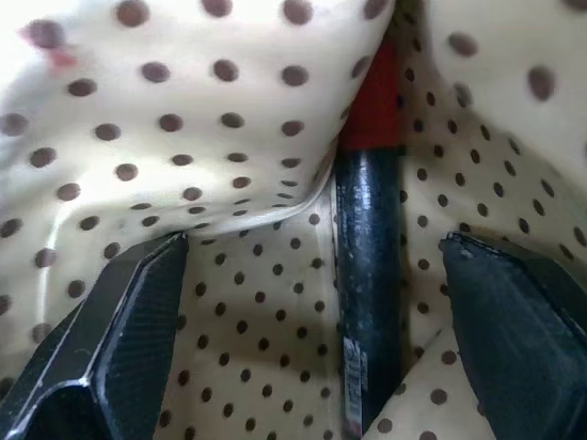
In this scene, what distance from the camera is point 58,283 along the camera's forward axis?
3.23 inches

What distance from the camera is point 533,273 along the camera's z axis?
0.241 ft

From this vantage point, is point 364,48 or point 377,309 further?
point 377,309

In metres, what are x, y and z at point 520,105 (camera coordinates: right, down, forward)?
(0.037, -0.019, 0.069)

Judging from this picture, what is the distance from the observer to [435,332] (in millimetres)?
112

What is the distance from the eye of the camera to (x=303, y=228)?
11.9cm

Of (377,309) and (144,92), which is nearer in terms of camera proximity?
(144,92)

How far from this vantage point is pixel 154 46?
0.204 feet

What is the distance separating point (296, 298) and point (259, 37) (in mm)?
74

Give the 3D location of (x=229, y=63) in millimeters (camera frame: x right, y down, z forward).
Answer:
(-10, -25, 65)

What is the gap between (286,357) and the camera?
0.117 m

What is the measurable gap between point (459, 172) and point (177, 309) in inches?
2.87

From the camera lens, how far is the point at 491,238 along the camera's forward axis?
0.090 meters

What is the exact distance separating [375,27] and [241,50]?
0.021 m

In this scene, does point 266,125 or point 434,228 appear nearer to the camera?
point 266,125

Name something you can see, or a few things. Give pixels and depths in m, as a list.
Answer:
- markers (368, 260): 0.112 m

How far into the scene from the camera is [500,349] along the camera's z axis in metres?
0.079
